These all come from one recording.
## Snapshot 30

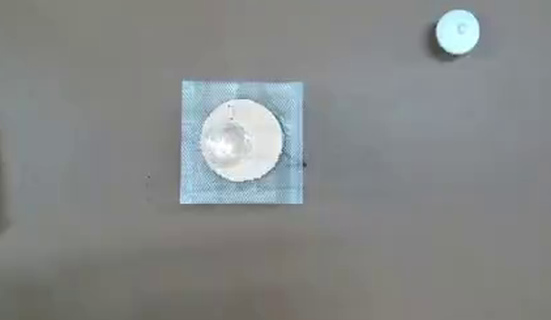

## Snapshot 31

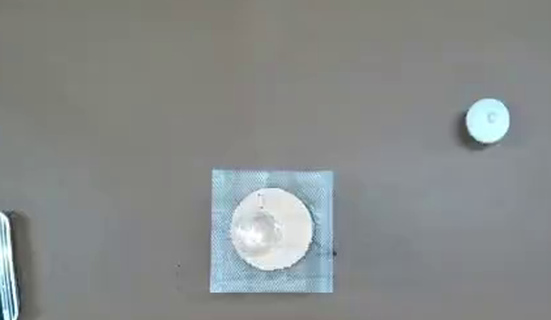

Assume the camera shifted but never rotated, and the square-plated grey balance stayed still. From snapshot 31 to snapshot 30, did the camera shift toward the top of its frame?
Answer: no
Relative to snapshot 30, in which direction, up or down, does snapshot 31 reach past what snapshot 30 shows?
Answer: up
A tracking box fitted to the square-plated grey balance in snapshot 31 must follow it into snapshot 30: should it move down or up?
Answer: up
